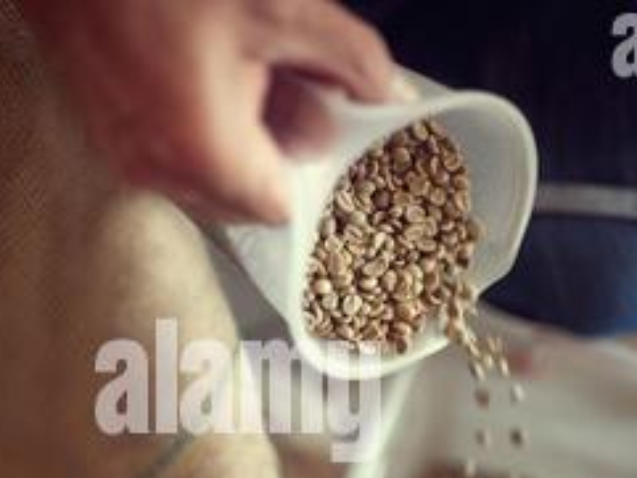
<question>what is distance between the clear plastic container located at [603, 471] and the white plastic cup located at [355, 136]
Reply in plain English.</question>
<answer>roughly 16.9 in</answer>
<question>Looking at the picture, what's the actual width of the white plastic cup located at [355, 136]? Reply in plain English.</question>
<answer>I'd estimate 4.4 in.</answer>
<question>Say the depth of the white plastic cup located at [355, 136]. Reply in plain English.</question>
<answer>Around 23.5 in.</answer>
